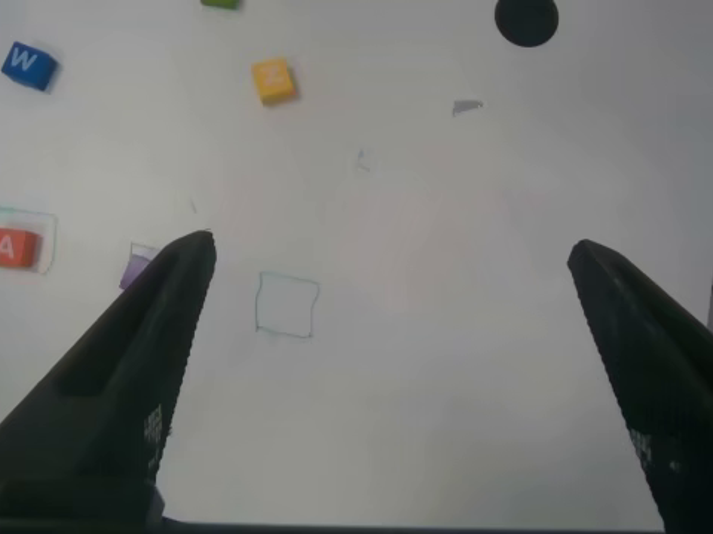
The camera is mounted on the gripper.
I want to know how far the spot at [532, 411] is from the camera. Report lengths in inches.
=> 15.9
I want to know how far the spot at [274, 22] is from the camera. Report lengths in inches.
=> 16.8
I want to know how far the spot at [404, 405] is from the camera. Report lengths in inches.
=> 15.7
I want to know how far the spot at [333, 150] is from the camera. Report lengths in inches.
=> 16.5
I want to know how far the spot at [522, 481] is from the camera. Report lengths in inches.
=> 15.6
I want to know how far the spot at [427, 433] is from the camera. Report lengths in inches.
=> 15.6
